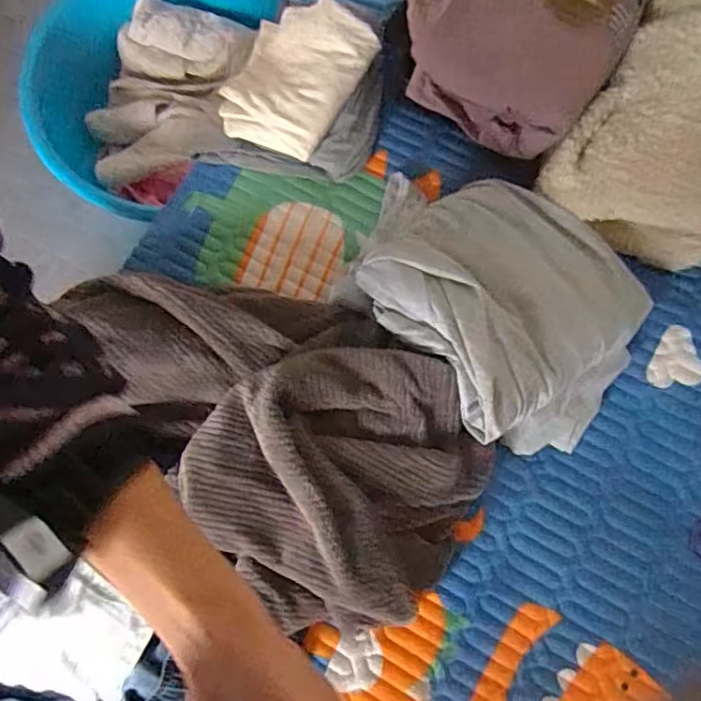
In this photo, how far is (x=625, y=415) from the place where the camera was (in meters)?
0.606

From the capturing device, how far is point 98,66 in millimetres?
1233

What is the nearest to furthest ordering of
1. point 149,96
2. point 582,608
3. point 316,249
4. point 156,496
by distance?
point 156,496
point 582,608
point 316,249
point 149,96

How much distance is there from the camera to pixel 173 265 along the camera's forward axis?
67.6 cm

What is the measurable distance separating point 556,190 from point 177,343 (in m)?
0.390

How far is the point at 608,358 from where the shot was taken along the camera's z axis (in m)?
0.586

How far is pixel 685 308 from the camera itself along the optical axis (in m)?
0.624

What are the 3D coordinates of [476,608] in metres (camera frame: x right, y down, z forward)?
(0.117, 0.239, 0.564)

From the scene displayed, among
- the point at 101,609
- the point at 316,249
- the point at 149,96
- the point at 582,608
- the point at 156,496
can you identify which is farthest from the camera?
the point at 149,96

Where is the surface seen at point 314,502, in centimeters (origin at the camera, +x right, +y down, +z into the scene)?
(-2.9, 12.4, 49.4)

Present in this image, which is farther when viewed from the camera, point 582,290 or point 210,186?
point 210,186

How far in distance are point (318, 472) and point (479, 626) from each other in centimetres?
21.9

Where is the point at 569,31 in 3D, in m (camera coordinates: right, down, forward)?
(0.194, -0.283, 0.539)

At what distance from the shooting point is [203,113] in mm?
1186

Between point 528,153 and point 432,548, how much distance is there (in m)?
0.390

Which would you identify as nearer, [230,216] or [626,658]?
[626,658]

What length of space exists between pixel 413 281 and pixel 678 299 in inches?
11.65

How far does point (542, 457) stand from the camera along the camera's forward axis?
0.595 m

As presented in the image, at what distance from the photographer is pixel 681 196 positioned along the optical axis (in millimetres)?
535

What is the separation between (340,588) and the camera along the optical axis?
496 millimetres

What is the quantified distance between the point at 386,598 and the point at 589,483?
232 millimetres

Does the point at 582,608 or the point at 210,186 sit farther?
the point at 210,186

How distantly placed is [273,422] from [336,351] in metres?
0.082
